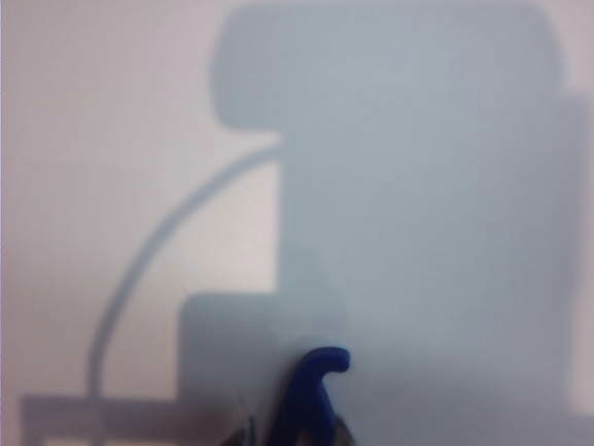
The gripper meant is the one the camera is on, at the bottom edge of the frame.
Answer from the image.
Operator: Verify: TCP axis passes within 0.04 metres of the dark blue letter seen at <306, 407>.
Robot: yes
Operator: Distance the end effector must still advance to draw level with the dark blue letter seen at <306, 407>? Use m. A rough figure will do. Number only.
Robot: 0.02
